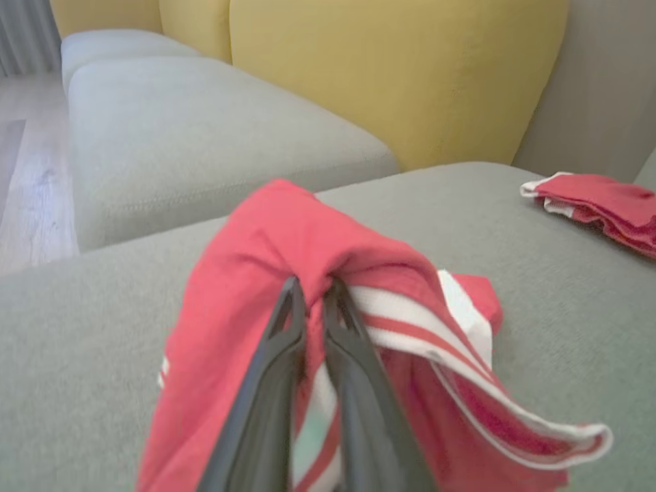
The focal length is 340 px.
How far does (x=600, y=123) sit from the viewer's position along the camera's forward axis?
2.247 feet

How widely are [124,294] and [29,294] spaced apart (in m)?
0.073

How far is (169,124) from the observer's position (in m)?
0.598

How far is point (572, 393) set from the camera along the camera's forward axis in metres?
0.202

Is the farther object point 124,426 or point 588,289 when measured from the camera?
point 588,289

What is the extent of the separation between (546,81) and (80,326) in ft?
2.916

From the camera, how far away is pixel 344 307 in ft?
0.290

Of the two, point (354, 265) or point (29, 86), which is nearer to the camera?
point (354, 265)

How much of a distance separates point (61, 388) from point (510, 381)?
0.260 metres

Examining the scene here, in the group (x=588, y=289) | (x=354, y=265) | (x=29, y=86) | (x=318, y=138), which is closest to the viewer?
(x=354, y=265)

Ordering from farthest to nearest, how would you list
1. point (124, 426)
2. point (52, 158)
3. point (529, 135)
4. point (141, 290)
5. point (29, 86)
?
point (29, 86) → point (52, 158) → point (529, 135) → point (141, 290) → point (124, 426)

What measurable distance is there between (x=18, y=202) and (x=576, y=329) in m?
1.444

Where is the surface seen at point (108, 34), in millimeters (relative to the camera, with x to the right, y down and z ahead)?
(-1155, -1121, 1712)

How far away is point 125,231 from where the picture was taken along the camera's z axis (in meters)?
0.434

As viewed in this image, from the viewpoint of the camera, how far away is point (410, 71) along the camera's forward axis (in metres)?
0.656

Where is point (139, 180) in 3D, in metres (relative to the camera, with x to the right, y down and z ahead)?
(-0.266, -0.093, 0.461)

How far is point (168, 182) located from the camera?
1.527 ft

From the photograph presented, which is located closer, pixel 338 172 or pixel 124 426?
pixel 124 426

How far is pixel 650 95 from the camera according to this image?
2.010 feet

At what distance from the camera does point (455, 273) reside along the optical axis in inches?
11.10

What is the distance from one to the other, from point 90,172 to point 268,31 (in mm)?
838

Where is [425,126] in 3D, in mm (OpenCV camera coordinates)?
(189, -232, 667)

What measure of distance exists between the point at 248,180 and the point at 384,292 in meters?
0.450
